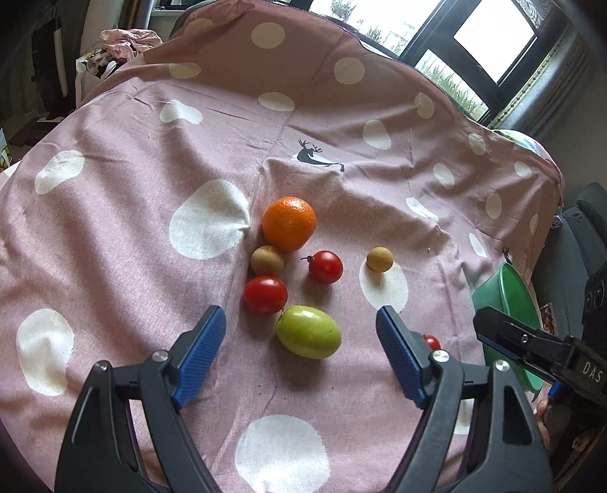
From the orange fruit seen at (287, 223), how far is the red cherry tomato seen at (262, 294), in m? About 0.057 m, straight-line.
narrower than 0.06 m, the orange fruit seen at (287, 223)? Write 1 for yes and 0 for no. 1
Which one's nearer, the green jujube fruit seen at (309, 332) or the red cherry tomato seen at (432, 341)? the green jujube fruit
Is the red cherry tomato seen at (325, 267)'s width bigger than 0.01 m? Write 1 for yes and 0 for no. 1
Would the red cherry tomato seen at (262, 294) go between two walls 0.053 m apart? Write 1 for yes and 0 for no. 1
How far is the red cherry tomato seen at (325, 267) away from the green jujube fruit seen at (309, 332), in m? About 0.062 m, straight-line.
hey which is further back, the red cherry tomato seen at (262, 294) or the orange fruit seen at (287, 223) The orange fruit.
